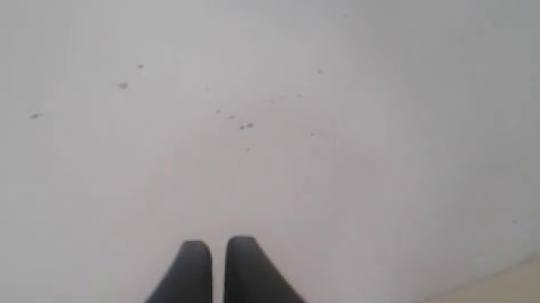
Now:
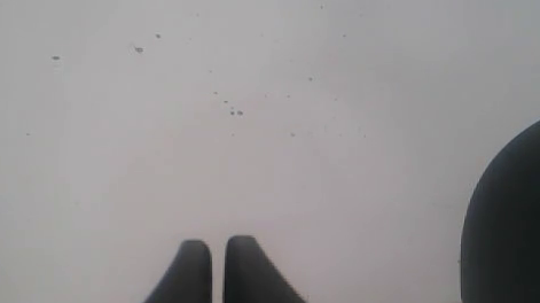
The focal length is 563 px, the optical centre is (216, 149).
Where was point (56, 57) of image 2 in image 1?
[35, 116]
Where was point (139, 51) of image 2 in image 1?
[123, 87]
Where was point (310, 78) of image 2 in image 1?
[317, 70]
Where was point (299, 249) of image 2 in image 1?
[342, 249]
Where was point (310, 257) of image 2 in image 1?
[354, 254]
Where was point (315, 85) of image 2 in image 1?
[324, 76]
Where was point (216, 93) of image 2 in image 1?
[217, 111]
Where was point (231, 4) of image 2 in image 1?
[212, 10]
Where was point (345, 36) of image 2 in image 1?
[346, 14]
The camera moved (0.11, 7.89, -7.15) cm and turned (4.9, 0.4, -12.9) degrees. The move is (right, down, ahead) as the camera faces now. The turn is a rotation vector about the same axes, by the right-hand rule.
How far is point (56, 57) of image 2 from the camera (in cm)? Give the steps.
Match in image 1: (35, 116)
Lens distortion: small
With the camera's turn undone = (35, 116) rotated by (-4.9, -0.4, 12.9) degrees = (38, 124)
Shift in y = 124 - 57 = 67 px
Pixels from centre = 124 - 149 = -25 px
Depth = (focal length * move down - pixels from centre * move ahead) / shift = (563 * 7.89 - (-25) * (-7.15)) / 67 = (4442.07 - 178.75) / 67 = 4263.32 / 67 = 63.6 cm
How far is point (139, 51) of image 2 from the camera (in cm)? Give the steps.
Match in image 1: (123, 87)
Lens distortion: small
With the camera's turn undone = (123, 87) rotated by (-4.9, -0.4, 12.9) degrees = (130, 115)
Shift in y = 115 - 51 = 64 px
Pixels from centre = 115 - 149 = -34 px
Depth = (focal length * move down - pixels from centre * move ahead) / shift = (563 * 7.89 - (-34) * (-7.15)) / 64 = (4442.07 - 243.1) / 64 = 4198.97 / 64 = 65.6 cm
